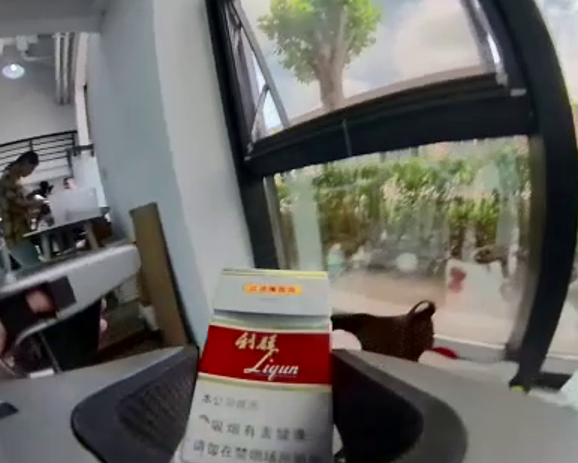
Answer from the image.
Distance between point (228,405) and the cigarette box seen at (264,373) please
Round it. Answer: That's roughly 1 inch.
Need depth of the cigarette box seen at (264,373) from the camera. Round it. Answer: 4 inches, roughly.
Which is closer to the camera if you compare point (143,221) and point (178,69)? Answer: Point (178,69), by the look of it.
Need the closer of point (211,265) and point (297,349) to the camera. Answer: Point (297,349) is nearer the lens.
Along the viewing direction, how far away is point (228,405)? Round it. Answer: Close to 3 inches.
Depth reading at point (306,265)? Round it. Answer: 43 inches, roughly.
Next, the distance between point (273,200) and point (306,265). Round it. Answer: 14 inches
